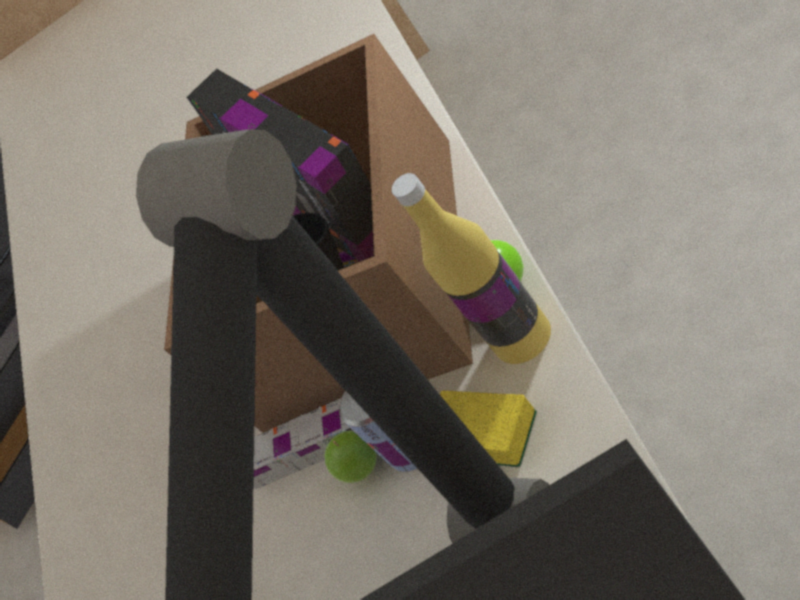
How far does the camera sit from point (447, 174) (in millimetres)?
1655

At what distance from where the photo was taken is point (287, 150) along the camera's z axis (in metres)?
1.412

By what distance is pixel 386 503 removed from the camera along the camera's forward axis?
1414 mm

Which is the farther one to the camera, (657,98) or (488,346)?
(657,98)

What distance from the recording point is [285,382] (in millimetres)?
1480

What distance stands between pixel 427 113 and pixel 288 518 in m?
0.589

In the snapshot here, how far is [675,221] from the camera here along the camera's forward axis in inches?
88.03

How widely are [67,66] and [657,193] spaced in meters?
1.201

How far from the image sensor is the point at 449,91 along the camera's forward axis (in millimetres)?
2775

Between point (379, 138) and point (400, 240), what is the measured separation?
14.1 cm

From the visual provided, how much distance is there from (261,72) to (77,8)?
701 millimetres

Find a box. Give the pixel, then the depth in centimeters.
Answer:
[310,154], 139.4 centimeters

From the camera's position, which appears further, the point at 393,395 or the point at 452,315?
the point at 452,315

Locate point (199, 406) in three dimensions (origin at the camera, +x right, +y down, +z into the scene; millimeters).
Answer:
(-137, 73, 821)

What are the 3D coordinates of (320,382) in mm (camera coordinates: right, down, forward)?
(-98, 102, 1484)

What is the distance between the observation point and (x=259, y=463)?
1.495 meters

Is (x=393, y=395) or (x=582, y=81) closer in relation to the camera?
(x=393, y=395)

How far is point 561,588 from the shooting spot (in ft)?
3.253
